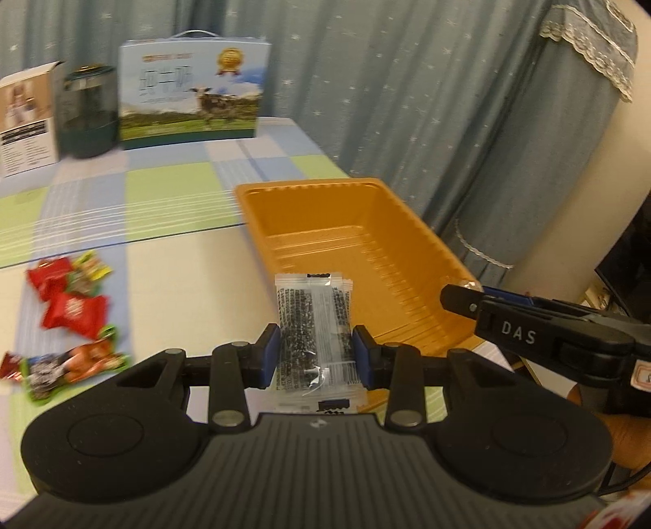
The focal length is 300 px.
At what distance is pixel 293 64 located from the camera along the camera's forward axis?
0.675m

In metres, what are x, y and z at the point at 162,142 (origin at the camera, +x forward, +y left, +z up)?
(0.493, 0.293, 0.218)

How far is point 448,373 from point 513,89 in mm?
1375

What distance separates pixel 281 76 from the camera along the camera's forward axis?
2.251 feet

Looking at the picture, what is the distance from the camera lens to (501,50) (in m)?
0.832

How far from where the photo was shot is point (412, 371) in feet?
0.269

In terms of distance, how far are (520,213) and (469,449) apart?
4.194 ft

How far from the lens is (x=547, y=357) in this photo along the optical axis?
96 mm

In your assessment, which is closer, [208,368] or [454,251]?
[208,368]

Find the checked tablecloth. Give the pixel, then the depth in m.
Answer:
(171, 195), 0.396 m

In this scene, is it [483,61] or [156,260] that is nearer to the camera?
[156,260]

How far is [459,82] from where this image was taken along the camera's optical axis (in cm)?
88.3

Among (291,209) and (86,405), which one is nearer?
(86,405)

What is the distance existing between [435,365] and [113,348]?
0.266m

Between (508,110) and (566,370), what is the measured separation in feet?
4.459

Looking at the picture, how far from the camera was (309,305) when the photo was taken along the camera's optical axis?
0.522 ft

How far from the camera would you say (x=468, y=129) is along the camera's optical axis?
1128 mm

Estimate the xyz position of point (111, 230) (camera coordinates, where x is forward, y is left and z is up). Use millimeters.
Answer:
(323, 264, 35)
